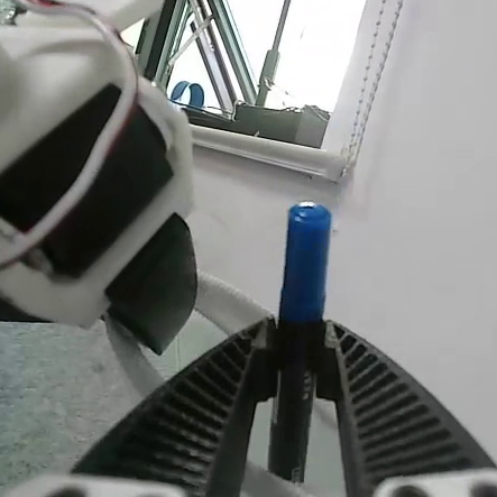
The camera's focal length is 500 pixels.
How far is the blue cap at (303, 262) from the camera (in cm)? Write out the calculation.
Actual span ≈ 1.1 cm
Edges: (285, 261), (327, 265)
Apparent span = √((327 - 285)² + (265 - 261)²) = 42 px
Depth = focal length × actual span / apparent span = 500 × 1.1 / 42 = 13.1 cm
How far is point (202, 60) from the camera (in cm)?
118.4
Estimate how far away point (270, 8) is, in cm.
102.5
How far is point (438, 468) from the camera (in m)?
0.081
